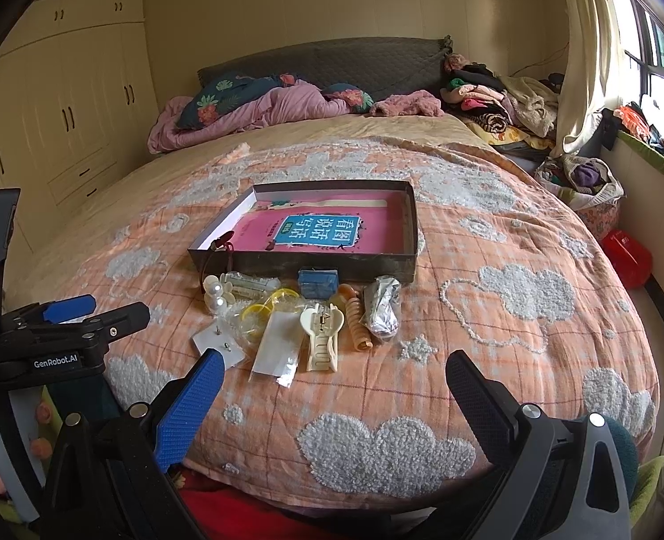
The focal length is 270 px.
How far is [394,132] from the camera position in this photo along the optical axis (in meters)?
0.98

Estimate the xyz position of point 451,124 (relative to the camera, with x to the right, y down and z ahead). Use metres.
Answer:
(0.578, -0.712, 1.106)

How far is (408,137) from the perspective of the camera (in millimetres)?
891

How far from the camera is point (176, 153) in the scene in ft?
4.44

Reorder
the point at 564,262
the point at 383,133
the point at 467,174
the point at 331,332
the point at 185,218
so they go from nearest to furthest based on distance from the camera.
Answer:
the point at 331,332
the point at 564,262
the point at 185,218
the point at 467,174
the point at 383,133

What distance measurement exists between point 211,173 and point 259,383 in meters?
0.70

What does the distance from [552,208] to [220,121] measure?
5.545 ft

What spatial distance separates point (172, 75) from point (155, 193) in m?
2.34

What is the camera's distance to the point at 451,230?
1.227 ft

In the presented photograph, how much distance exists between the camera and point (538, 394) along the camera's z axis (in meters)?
0.18

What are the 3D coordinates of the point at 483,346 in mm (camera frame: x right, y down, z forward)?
(147, 73, 228)

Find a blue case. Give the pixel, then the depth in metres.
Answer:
(319,282), 0.294 metres

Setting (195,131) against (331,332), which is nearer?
(331,332)

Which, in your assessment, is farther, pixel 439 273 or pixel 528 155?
pixel 528 155

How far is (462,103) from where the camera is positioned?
1.34 meters

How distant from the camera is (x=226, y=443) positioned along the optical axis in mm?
208

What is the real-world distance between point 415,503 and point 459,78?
203.9cm

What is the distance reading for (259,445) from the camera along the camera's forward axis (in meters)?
0.20
